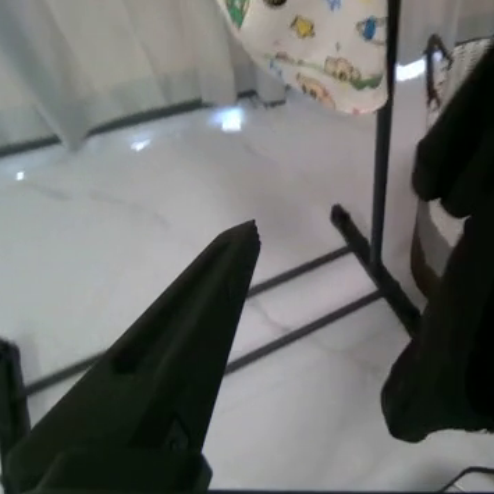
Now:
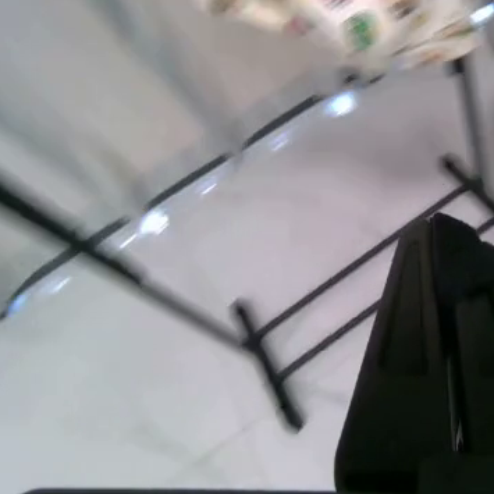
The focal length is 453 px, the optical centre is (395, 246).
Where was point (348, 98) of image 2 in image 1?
[239, 115]
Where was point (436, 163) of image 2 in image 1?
[326, 215]
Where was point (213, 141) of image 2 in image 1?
[40, 116]
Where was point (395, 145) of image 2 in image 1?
[283, 181]
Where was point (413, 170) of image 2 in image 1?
[298, 219]
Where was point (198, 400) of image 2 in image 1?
out of view
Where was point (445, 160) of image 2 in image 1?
[337, 210]
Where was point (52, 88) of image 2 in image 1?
out of view
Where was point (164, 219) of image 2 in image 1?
out of view
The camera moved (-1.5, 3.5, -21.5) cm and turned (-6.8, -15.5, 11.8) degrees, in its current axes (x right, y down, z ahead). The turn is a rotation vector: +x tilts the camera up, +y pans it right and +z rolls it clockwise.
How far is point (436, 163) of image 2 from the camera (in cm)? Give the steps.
Match in image 1: (326, 215)
Lens distortion: small
Without the rotation = (326, 215) rotated by (6.8, 15.5, -11.8) degrees = (438, 163)
Disparity in x = 438 - 436 = 2 px, too small to triangulate
Estimated depth ~ 134.7 cm
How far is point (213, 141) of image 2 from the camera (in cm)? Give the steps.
Match in image 1: (40, 116)
Lens distortion: too large to triangulate
Estimated depth ~ 152.4 cm
